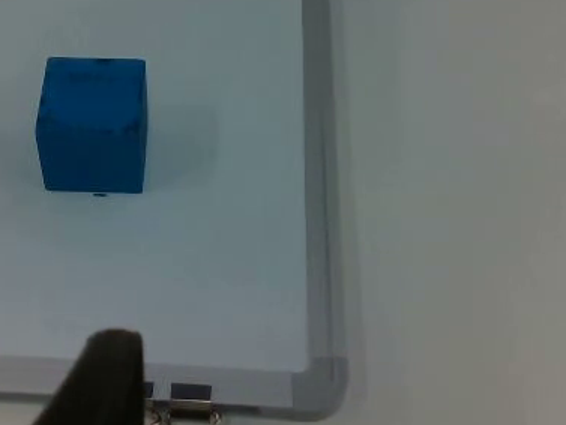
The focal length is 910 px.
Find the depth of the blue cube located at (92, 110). Seen from the camera, the blue cube located at (92, 110) lies at a depth of 43.0 centimeters.
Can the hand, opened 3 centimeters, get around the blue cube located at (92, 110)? no
